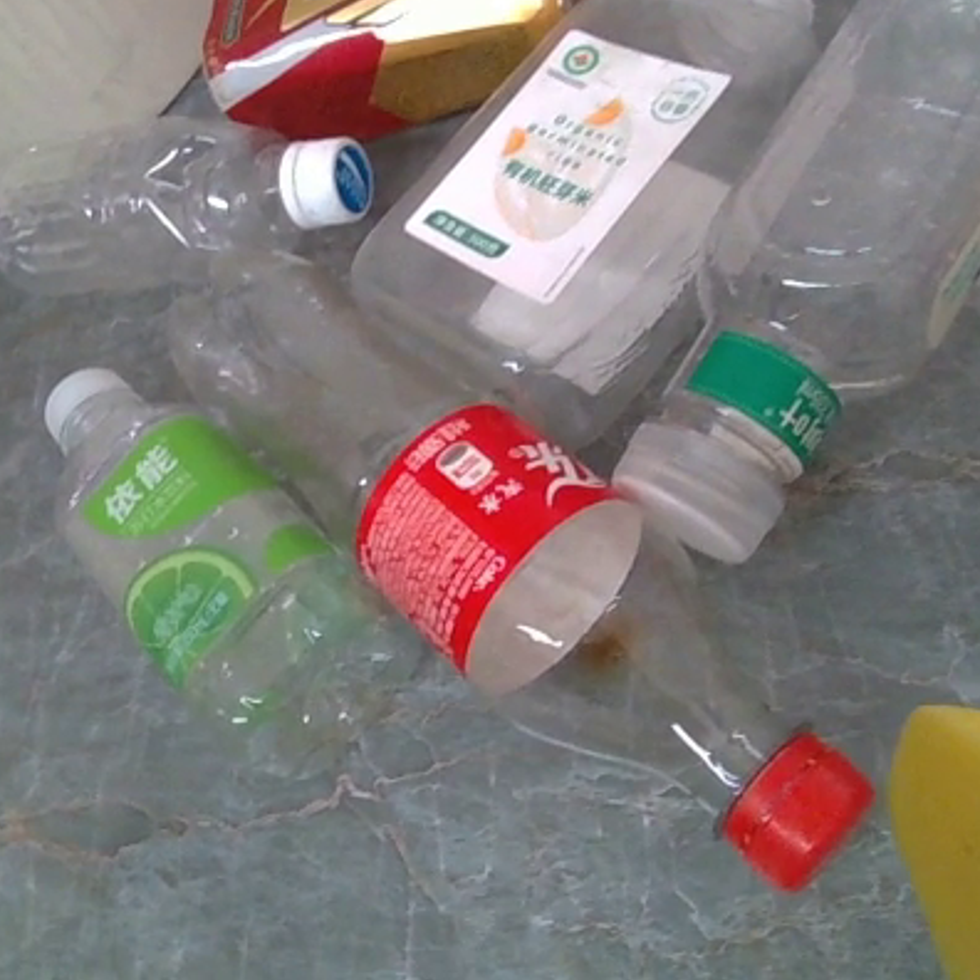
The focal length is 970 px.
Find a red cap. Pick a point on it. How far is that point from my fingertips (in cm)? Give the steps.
Where the fingertips would meet: at (409, 751), depth ≈ 9.3 cm
Red cap: at (795, 815), depth ≈ 19.1 cm
Ahead = object depth − fingertip depth = 19.1 − 9.3 = 9.8 cm
Right of the fingertips ≈ 7.7 cm
Down from the fingertips ≈ 5.0 cm
Straight-line distance = √(ahead² + right² + down²) = √(9.8² + 7.7² + 5.0²) = 13.4 cm
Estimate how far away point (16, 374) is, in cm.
42.8
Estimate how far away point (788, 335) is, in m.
0.237
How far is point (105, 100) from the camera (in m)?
0.451
